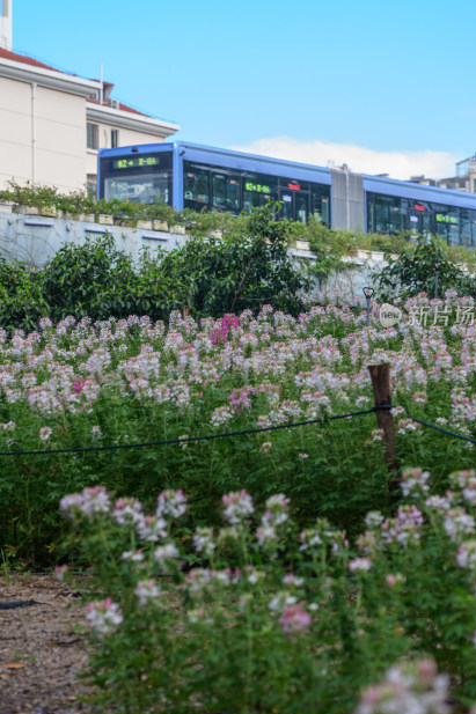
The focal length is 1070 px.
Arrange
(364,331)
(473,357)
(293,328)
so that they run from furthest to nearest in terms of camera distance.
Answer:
(293,328) > (364,331) > (473,357)

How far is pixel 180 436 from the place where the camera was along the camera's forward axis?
715 centimetres

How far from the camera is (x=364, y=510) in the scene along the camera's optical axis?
20.6ft

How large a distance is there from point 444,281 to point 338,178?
10841 mm

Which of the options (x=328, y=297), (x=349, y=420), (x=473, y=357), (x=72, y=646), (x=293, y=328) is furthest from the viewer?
(x=328, y=297)

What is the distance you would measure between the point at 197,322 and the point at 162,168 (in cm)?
986

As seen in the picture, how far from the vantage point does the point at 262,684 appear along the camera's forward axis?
3.31 metres

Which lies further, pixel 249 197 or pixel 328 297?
pixel 249 197

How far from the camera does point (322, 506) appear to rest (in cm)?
606

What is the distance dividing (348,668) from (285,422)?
3.72m

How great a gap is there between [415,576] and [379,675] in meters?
0.80

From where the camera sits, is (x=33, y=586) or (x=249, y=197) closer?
(x=33, y=586)

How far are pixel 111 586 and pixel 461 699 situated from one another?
1.28 meters

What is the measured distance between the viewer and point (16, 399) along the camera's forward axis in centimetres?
877

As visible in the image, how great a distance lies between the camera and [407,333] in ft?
39.0

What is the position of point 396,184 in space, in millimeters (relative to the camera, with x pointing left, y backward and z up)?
(-4438, -29758, 4825)

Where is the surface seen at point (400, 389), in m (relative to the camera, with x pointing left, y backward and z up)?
(-1.15, -7.59, -0.23)

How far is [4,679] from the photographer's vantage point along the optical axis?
5095 millimetres

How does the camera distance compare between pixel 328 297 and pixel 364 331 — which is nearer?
pixel 364 331

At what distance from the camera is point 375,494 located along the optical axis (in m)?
6.29

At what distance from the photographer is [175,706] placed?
361cm

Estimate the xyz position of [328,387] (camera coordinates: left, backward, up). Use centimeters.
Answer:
(-61, -729, -20)

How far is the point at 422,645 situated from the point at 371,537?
42 centimetres
